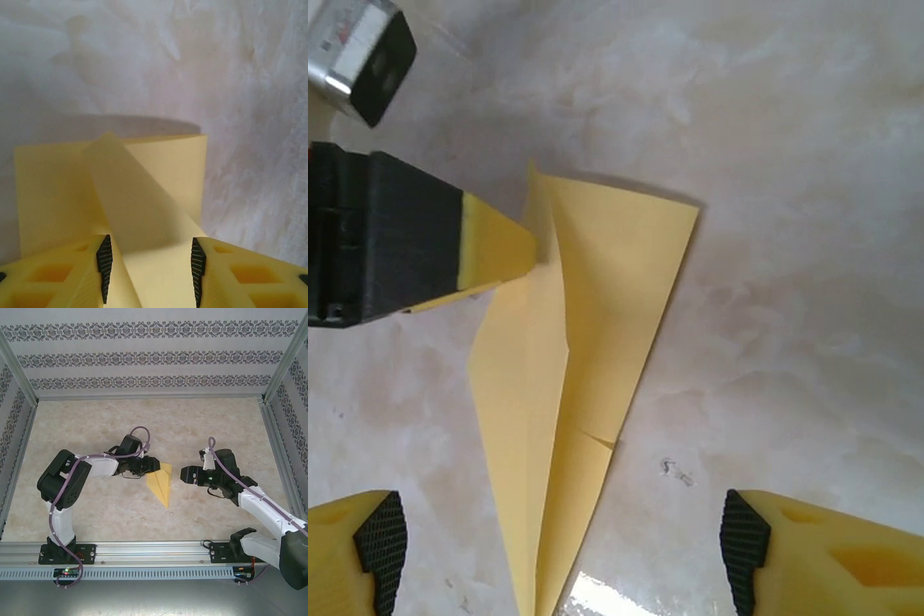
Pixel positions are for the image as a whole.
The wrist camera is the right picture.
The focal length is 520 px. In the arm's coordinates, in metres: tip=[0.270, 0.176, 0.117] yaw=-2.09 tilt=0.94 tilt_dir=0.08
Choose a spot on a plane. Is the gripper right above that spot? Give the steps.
Plane: pixel (576, 342)
Spot straight below the gripper: (755, 492)
Offset right in the picture ≈ -0.070 m
Offset up in the picture ≈ 0.062 m
Picture right, in the arm's axes = (cos(yaw), sin(yaw)) = (cos(-2.09), sin(-2.09)) = (-0.496, -0.868)
Picture up, in the arm's axes = (-sin(yaw), cos(yaw)) = (0.868, -0.496)
Move = offset right × picture right + offset up × picture up = -0.070 × (-0.496, -0.868) + 0.062 × (0.868, -0.496) = (0.089, 0.030) m
Goal = tip + move = (0.270, 0.176) + (0.089, 0.030) = (0.359, 0.206) m
Length of the move = √(0.089² + 0.030²) = 0.094 m
Lined up (within 0.02 m)? 0.094 ≥ 0.02, so no
